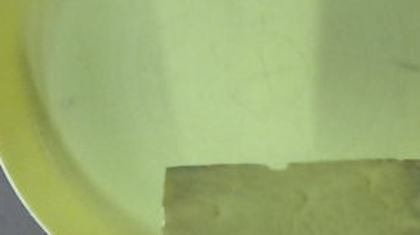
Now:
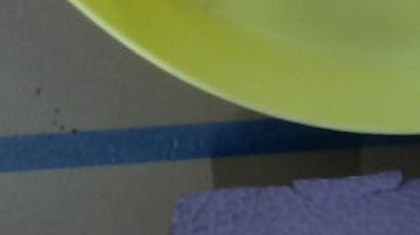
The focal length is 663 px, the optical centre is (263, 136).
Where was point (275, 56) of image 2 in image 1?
out of view
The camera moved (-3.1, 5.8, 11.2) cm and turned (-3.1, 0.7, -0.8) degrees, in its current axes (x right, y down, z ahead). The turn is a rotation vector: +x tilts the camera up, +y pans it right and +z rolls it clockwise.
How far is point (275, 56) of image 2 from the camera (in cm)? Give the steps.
Same point in image 1: out of view, so can't triangulate
Estimated depth ≈ 14.2 cm
